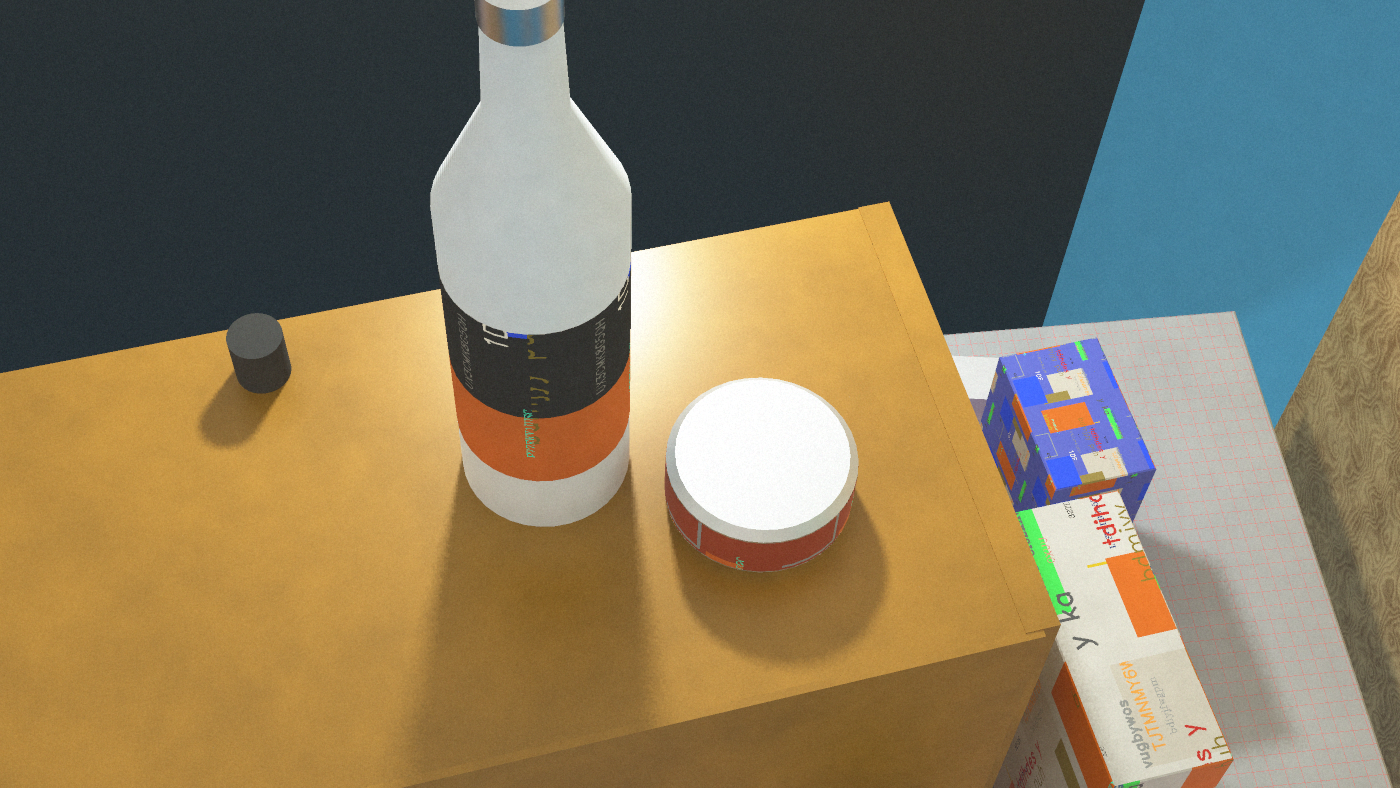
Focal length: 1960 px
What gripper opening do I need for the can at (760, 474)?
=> 0.08 m
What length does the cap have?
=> 0.04 m
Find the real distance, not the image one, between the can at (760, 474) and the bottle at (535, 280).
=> 0.18 m
